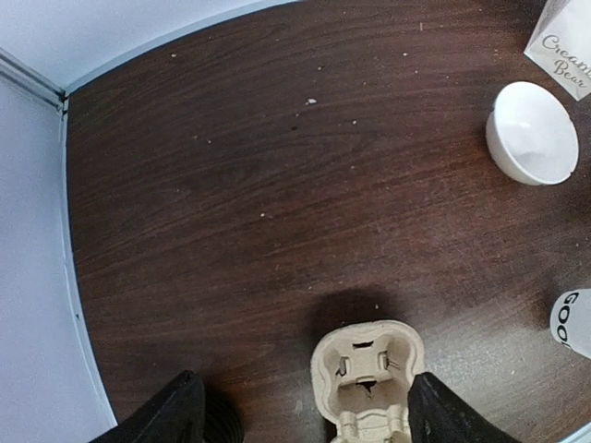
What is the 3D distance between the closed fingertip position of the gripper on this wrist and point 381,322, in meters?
0.186

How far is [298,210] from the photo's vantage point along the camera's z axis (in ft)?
1.065

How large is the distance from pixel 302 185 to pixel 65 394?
420 mm

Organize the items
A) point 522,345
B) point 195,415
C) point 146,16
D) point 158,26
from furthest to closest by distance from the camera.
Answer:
point 158,26 > point 146,16 > point 522,345 > point 195,415

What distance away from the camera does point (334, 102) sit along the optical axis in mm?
335

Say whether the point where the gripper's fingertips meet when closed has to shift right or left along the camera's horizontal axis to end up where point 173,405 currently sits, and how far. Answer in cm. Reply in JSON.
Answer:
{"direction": "left", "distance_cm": 3.7}

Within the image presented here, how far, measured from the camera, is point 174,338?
32.1 centimetres

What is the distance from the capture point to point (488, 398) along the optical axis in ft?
0.932

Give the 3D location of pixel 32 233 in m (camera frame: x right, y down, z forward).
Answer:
(-0.380, 0.005, 0.322)

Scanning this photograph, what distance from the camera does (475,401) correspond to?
285 millimetres

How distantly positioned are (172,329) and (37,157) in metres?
0.348

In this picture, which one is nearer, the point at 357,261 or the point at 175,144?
the point at 357,261

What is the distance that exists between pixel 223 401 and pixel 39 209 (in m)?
0.373

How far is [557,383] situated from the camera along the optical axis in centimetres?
27.5

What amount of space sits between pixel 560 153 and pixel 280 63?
1.151 feet

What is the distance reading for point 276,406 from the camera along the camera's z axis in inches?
11.97

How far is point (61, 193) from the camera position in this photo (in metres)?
0.364

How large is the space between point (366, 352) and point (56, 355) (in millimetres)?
401

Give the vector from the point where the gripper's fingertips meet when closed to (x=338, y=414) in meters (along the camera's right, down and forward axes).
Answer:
(0.032, 0.124, 0.169)

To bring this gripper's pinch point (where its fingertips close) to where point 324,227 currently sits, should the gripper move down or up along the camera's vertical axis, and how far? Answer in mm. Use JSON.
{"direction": "up", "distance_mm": 56}

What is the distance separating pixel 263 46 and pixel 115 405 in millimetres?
512

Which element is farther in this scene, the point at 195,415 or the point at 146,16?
the point at 146,16

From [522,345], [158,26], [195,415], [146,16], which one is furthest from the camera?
[158,26]

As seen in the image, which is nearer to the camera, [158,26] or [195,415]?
[195,415]

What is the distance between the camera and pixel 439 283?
11.99 inches

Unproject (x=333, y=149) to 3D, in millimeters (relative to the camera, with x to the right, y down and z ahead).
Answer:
(32, -87, 329)

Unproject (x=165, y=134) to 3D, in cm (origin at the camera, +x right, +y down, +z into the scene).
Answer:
(-17.2, -12.0, 34.8)
